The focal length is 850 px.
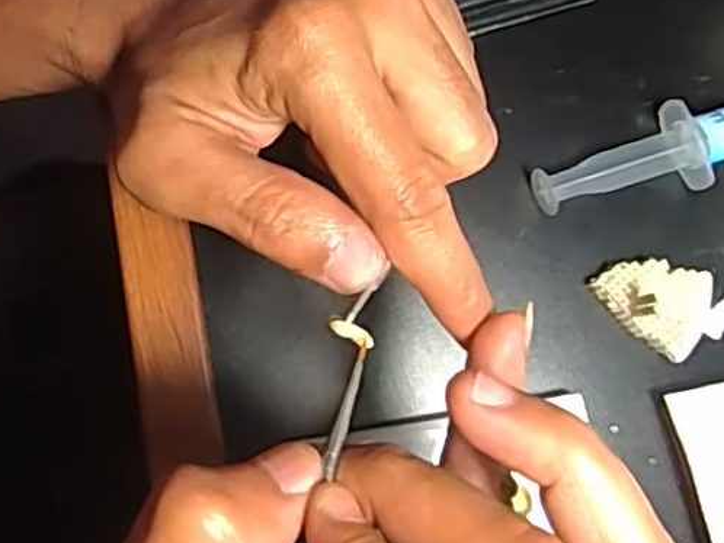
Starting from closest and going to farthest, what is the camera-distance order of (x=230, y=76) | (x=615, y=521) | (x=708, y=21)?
(x=615, y=521) < (x=230, y=76) < (x=708, y=21)

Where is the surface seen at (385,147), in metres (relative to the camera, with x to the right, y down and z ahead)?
(0.005, -0.029, 0.193)

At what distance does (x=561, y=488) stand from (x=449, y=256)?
2.34 inches

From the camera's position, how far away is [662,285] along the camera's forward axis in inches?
11.52

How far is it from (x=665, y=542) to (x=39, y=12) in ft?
0.68

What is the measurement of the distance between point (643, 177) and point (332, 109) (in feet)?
0.48

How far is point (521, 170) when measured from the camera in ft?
0.99

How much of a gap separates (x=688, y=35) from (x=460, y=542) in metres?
0.23

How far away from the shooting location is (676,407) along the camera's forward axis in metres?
0.29

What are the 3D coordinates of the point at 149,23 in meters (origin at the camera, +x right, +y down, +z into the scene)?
(-0.058, -0.068, 0.221)

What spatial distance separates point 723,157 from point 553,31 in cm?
7.1

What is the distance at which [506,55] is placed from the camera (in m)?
0.30

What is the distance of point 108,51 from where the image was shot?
0.23 meters

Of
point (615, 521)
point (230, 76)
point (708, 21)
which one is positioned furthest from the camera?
point (708, 21)

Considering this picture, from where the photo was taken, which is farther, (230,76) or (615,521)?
(230,76)

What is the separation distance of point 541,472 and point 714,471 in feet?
0.49

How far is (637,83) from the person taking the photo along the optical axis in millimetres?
310

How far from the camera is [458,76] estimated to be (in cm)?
21.0

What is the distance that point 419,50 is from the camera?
20.6 centimetres

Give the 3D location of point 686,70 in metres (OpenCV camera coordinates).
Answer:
(0.116, -0.074, 0.313)

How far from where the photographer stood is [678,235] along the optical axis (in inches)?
12.04
